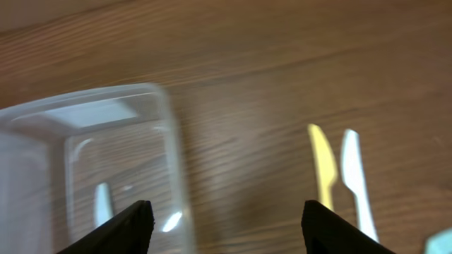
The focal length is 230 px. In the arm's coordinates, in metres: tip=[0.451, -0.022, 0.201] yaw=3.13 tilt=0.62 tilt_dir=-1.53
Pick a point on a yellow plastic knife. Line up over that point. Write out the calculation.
Yellow plastic knife: pixel (323, 156)
Spot straight below the gripper: (230, 182)
Error right in the image ≈ 0.123 m
Error up in the image ≈ 0.035 m
Image right, in the arm's axes = (cos(yaw), sin(yaw)) = (cos(3.13), sin(3.13)) = (-1.000, 0.012)
Image up, in the arm's axes = (-sin(yaw), cos(yaw)) = (-0.012, -1.000)
Move = error right · image right + error up · image up = 0.123 · (-1.000, 0.012) + 0.035 · (-0.012, -1.000) = (-0.123, -0.034) m
New position = tip + move = (0.451, -0.022) + (-0.123, -0.034) = (0.328, -0.056) m
Distance to move = √((-0.123)² + (-0.034)²) = 0.128 m
Lined up before moving (within 0.02 m)? 0.128 ≥ 0.02, so no
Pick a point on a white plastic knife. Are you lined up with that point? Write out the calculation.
White plastic knife: pixel (354, 178)
Spot straight below the gripper: (230, 182)
Error right in the image ≈ 0.158 m
Error up in the image ≈ 0.006 m
Image right, in the arm's axes = (cos(yaw), sin(yaw)) = (cos(3.13), sin(3.13)) = (-1.000, 0.012)
Image up, in the arm's axes = (-sin(yaw), cos(yaw)) = (-0.012, -1.000)
Move = error right · image right + error up · image up = 0.158 · (-1.000, 0.012) + 0.006 · (-0.012, -1.000) = (-0.158, -0.004) m
New position = tip + move = (0.451, -0.022) + (-0.158, -0.004) = (0.293, -0.026) m
Distance to move = √((-0.158)² + (-0.004)²) = 0.158 m
Lined up (within 0.02 m)? 0.158 ≥ 0.02, so no
